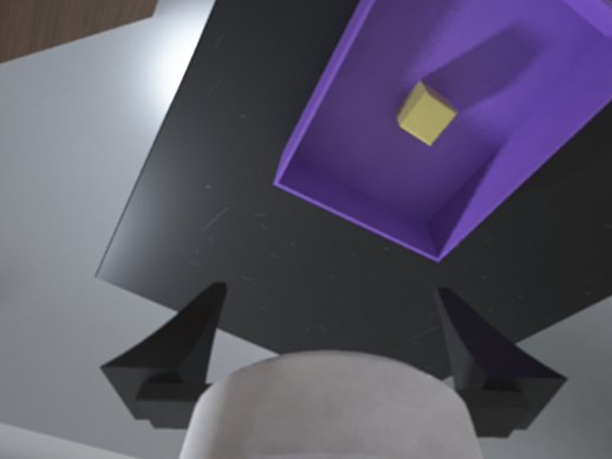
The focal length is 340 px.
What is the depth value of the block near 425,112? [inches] 10.2
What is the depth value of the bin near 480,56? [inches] 10.2
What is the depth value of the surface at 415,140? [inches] 12.1
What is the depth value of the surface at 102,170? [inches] 58.4
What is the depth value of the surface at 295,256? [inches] 16.2
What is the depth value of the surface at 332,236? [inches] 15.3
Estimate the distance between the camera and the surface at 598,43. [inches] 9.7
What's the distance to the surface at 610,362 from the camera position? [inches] 81.0
